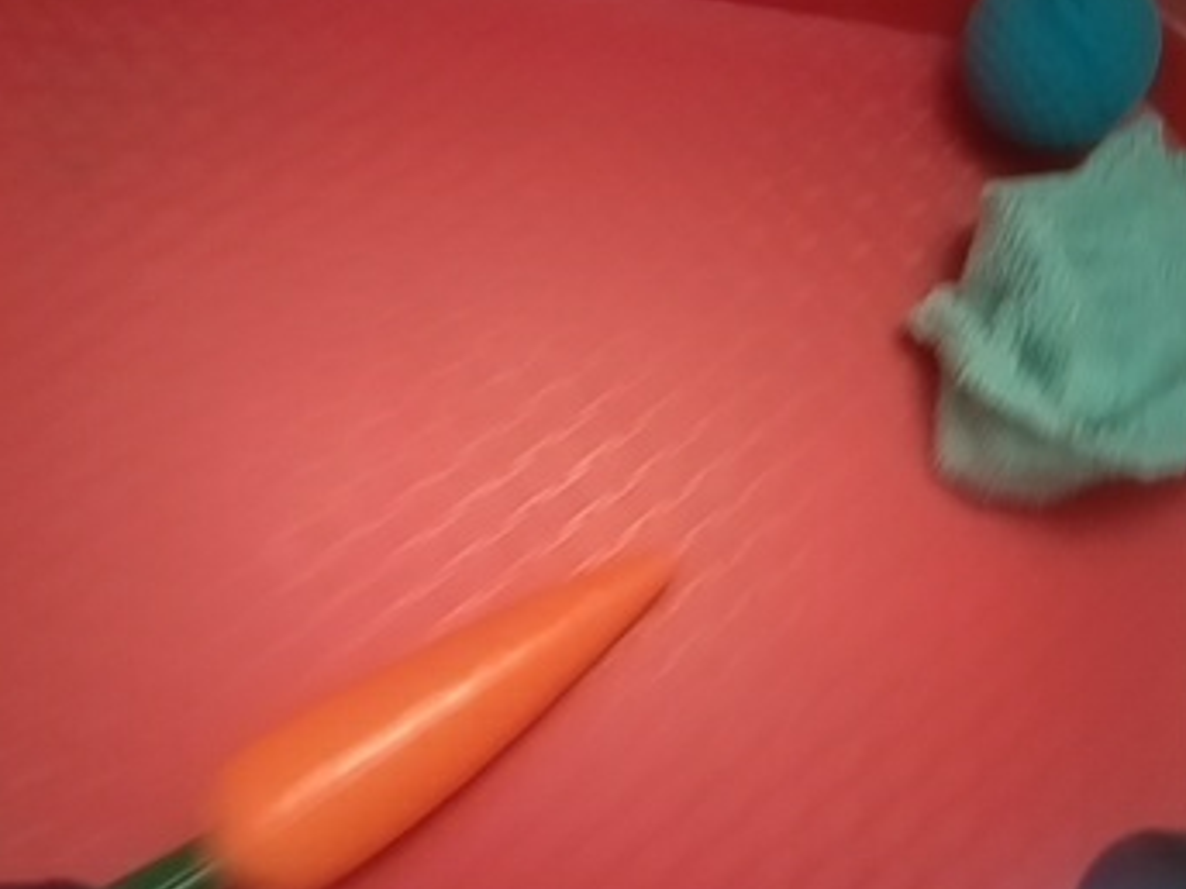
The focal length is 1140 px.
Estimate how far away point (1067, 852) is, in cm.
22.6
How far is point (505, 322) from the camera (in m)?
0.237
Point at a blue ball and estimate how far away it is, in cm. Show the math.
Position in the image: (1063, 29)
Endpoints: (967, 48), (1160, 48)
Span in pixels = 1160 - 967 = 193 px
Real span ≈ 3.8 cm
Depth = focal length · real span / span in pixels = 1140 · 3.8 / 193 = 22.4 cm
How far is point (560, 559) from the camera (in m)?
0.229
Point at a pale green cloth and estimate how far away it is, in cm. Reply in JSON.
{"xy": [1101, 335], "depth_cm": 21.9}
